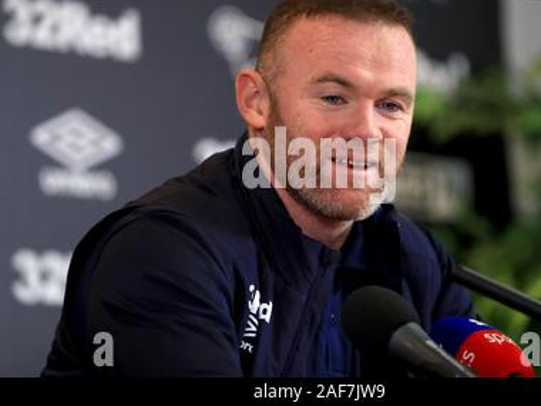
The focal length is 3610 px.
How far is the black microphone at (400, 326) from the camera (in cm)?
312.9
